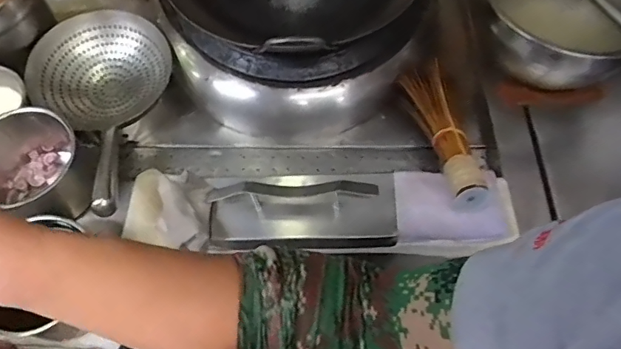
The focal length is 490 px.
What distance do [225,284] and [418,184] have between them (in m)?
0.46

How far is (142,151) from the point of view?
87.0 cm

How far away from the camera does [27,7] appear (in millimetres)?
829

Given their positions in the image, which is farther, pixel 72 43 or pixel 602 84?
pixel 72 43

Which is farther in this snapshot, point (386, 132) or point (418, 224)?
point (386, 132)

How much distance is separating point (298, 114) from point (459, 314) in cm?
62.2

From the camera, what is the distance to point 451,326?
28.5cm

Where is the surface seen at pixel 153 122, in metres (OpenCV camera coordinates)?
(-0.294, -0.098, 0.914)

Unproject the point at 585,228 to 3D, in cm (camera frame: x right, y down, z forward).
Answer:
(14.9, 2.9, 26.4)

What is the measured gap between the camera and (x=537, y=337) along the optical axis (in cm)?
25.2

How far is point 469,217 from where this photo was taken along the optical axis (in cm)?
68.1

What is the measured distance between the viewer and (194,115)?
898 millimetres

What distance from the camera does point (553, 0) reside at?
0.78m

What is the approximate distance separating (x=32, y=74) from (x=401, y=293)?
0.77m

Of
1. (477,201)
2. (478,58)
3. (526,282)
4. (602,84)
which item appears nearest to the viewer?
(526,282)

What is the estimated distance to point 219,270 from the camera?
32.3 cm

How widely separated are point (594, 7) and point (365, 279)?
2.152 feet

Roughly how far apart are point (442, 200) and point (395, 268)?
133 millimetres

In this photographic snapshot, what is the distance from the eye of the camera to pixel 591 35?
812 millimetres

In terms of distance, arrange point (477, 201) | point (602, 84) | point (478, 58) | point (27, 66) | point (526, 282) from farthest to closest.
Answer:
point (478, 58), point (27, 66), point (602, 84), point (477, 201), point (526, 282)

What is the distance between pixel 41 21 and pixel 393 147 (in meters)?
0.66

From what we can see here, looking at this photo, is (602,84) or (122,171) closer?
(602,84)

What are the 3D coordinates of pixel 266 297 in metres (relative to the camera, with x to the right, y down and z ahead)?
(-0.029, 0.081, 0.321)
